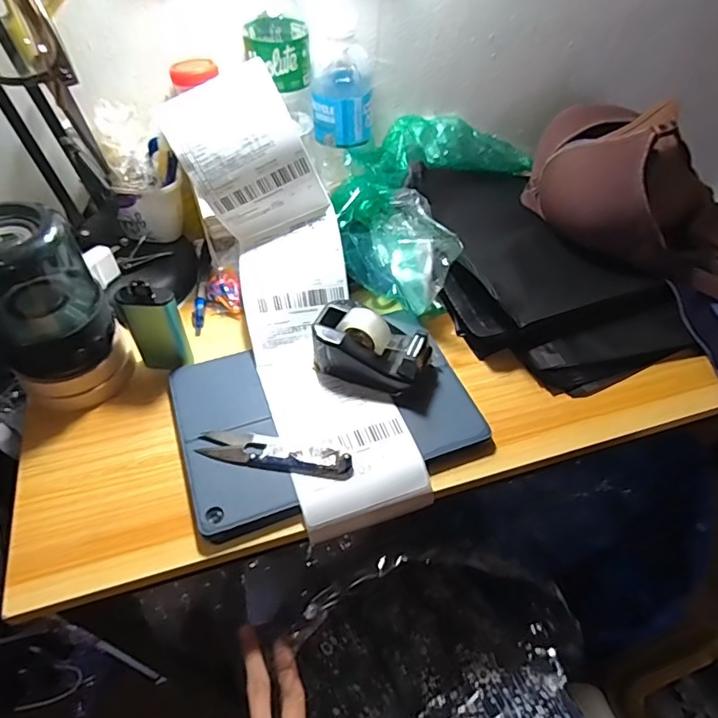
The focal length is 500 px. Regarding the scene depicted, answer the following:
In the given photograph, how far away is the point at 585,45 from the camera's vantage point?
57.4 cm

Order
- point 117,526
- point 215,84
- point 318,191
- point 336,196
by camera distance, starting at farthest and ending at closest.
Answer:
point 336,196 → point 318,191 → point 215,84 → point 117,526

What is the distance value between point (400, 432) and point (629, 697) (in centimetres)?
50.2

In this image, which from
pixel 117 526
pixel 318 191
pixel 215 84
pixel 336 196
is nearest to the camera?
pixel 117 526

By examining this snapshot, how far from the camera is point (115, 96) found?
1.528ft

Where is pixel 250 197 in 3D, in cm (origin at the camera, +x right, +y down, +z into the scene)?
(-9.9, -14.7, 46.0)

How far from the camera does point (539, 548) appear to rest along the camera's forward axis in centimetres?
69.9

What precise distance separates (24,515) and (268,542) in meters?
0.18

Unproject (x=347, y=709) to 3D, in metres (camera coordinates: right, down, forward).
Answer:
(-0.010, 0.306, 0.440)

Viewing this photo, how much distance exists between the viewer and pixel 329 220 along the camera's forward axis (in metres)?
0.49

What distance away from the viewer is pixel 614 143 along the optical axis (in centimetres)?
47.6

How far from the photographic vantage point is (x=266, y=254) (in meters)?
0.48

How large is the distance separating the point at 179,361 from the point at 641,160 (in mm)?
463

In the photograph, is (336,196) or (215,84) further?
(336,196)

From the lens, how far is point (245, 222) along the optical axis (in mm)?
482

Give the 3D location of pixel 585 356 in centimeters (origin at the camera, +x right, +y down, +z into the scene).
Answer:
(20.9, -0.3, 46.5)

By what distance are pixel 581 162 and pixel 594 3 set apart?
0.19 meters

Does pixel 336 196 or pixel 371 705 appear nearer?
pixel 371 705

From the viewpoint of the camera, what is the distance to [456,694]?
446mm

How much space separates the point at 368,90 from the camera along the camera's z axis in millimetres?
489

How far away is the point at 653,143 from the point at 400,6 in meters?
0.27

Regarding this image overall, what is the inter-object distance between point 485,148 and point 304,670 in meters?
0.60

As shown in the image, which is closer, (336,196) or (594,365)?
(594,365)
